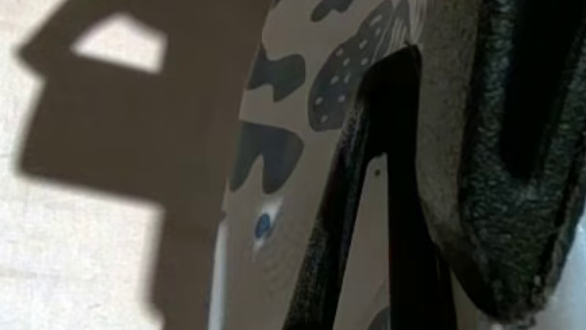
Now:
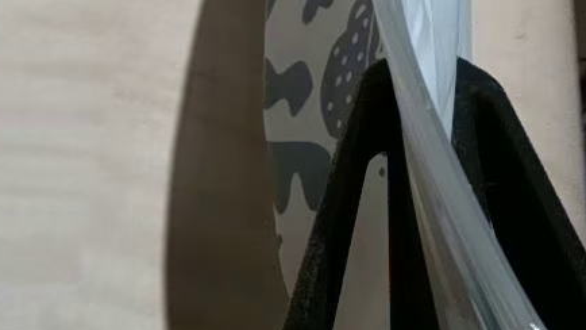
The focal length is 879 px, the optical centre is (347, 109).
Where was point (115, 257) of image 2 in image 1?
out of view
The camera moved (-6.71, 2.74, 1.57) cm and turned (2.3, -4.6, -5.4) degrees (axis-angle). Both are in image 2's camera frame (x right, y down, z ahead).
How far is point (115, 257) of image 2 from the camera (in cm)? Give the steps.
In image 1: out of view, so can't triangulate
Estimated depth ≈ 17.7 cm
